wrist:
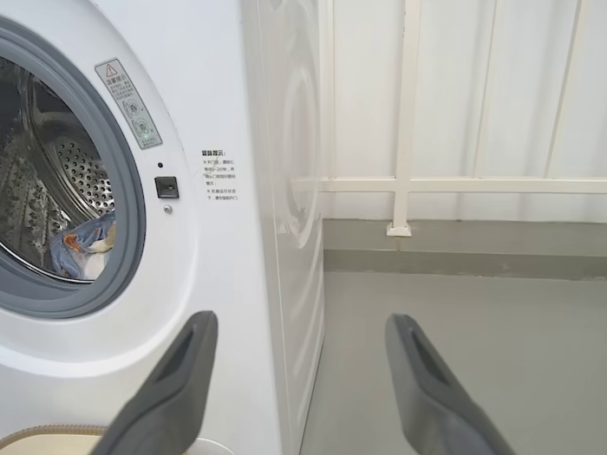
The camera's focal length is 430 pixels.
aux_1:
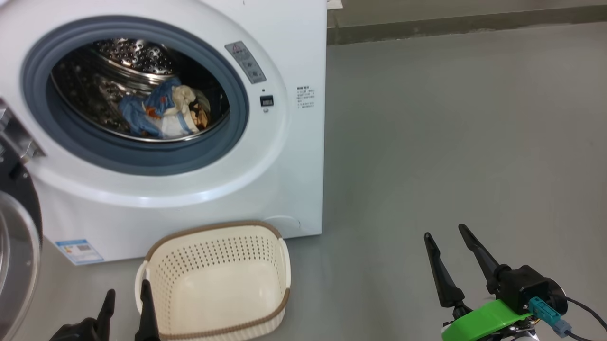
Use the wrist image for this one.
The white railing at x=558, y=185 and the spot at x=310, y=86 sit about 88 centimetres from each other.
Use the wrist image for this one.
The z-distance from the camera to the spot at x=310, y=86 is 60 centimetres.
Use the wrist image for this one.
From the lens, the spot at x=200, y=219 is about 40 centimetres away.
